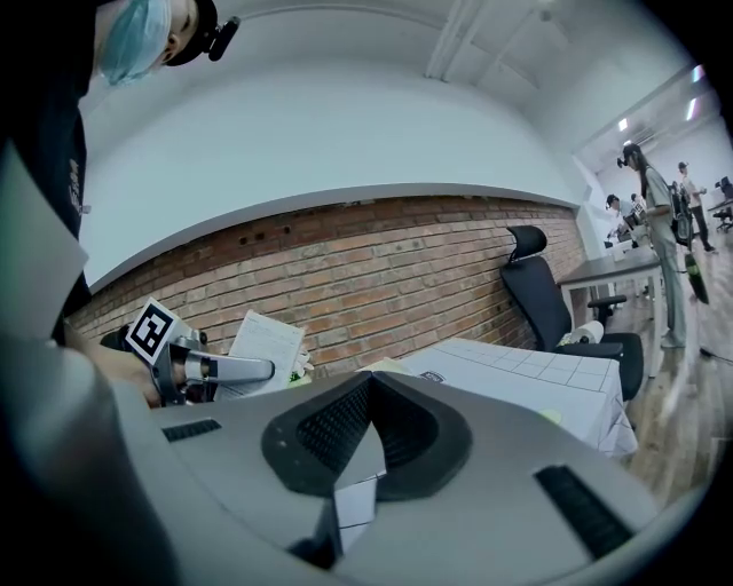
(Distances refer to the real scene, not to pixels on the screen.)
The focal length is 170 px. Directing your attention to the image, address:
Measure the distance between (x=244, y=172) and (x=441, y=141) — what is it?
3.239ft

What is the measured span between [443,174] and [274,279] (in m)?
0.889

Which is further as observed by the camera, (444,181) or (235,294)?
(444,181)

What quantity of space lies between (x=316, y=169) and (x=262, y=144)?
312 mm

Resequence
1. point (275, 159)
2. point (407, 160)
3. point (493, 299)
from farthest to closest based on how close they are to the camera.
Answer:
point (493, 299)
point (407, 160)
point (275, 159)

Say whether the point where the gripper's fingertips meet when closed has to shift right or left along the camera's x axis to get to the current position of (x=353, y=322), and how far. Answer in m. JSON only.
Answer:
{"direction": "left", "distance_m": 0.051}

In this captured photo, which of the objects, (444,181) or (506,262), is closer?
(444,181)

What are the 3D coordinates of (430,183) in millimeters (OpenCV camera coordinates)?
(274, -468, 673)

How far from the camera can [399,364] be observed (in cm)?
42.0

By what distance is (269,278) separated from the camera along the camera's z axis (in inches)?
24.98

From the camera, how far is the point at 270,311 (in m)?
0.618

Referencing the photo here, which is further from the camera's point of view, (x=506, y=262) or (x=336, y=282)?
(x=506, y=262)

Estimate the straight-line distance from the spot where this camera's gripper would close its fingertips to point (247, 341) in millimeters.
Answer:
175

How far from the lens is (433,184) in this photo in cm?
68.4

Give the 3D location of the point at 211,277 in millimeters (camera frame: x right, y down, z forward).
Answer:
(-669, -51, 590)

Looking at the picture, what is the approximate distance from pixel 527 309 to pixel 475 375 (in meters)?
0.566

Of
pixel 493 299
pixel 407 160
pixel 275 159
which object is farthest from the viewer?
pixel 493 299

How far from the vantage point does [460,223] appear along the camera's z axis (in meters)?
0.835

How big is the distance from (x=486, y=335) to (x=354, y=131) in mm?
1194

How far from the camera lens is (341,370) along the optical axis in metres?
0.635

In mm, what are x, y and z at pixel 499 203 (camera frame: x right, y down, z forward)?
(895, -587, 937)

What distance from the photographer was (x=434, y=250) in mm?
779

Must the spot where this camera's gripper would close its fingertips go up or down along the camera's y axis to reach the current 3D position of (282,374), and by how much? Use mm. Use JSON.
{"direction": "down", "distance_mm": 57}

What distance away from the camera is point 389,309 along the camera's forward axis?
70.1 centimetres

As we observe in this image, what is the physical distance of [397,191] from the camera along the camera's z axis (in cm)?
69.4

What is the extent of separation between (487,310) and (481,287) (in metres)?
0.123

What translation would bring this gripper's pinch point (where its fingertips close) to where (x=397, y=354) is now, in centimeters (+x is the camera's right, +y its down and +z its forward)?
(13.0, 21.4, 57.4)
